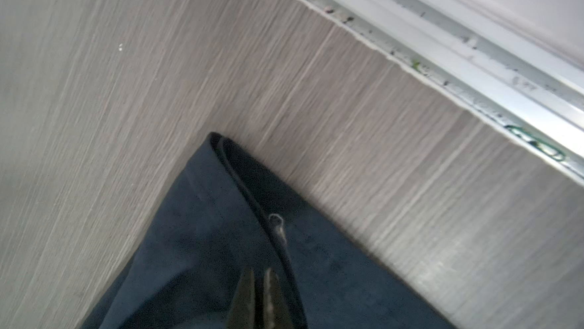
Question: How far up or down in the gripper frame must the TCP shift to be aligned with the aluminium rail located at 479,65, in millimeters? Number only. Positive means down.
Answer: -74

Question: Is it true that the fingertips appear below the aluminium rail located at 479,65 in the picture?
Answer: yes

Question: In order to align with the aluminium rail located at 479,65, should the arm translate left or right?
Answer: right

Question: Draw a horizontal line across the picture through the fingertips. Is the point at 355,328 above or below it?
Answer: below

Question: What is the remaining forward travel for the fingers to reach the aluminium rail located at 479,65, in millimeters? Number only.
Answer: 59

